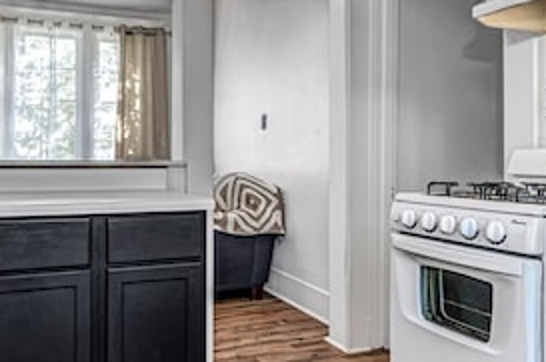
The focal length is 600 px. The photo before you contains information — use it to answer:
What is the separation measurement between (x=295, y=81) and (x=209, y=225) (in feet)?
6.89

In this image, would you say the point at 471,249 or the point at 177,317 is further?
the point at 177,317

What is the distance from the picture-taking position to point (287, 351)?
330cm

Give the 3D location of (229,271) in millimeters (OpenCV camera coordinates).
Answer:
(-322, 617, 4204)

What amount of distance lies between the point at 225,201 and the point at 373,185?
1452 millimetres

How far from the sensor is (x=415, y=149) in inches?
140

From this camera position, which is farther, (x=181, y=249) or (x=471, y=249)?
(x=181, y=249)

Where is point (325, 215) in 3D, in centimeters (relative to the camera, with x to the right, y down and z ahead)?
(31, 21, 384)

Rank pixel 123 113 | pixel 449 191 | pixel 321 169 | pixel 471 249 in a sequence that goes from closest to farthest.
pixel 471 249 < pixel 449 191 < pixel 123 113 < pixel 321 169

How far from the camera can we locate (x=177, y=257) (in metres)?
2.12

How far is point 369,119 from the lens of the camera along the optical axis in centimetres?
333

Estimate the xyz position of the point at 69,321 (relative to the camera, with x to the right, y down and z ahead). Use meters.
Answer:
(-0.67, 0.46, 1.94)

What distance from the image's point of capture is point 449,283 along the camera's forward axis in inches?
75.2

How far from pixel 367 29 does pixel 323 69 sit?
58 cm

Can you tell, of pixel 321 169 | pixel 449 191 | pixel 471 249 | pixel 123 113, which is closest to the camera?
pixel 471 249

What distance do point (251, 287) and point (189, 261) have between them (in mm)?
2248

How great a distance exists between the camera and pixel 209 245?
2.34 m

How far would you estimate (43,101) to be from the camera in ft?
8.02

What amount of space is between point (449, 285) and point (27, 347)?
4.36ft

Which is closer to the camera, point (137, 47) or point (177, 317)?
point (177, 317)

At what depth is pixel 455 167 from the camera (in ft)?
12.4

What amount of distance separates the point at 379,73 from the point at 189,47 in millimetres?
1109

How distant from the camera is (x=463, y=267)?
179 centimetres
